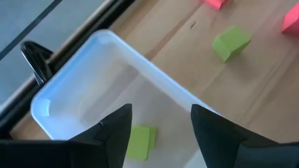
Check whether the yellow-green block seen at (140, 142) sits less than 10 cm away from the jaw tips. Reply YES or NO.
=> YES
